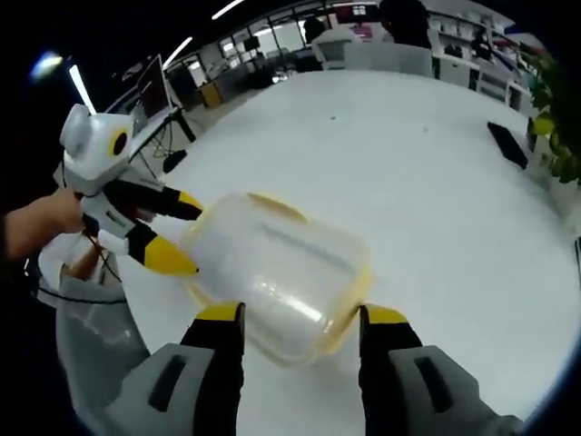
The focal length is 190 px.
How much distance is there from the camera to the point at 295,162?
327 mm

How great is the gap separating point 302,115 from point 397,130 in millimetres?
243

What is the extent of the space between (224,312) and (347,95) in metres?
0.604

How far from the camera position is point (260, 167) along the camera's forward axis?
0.346 m

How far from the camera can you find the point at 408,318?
147 millimetres

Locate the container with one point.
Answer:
(277, 278)

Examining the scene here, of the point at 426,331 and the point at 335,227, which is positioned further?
the point at 335,227

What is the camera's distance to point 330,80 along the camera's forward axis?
2.080ft

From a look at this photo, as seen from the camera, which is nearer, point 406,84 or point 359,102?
point 359,102

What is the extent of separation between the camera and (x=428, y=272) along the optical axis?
165 mm

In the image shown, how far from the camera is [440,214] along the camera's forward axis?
7.71 inches

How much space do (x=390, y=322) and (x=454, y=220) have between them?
0.195 m

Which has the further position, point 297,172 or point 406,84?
point 406,84

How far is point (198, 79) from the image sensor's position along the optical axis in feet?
11.689

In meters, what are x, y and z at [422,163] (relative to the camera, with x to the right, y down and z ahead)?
(0.197, -0.091, 0.250)

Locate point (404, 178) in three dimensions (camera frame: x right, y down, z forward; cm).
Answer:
(15.3, -6.1, 24.4)

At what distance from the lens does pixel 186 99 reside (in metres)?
3.628

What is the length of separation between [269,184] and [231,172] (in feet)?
0.371
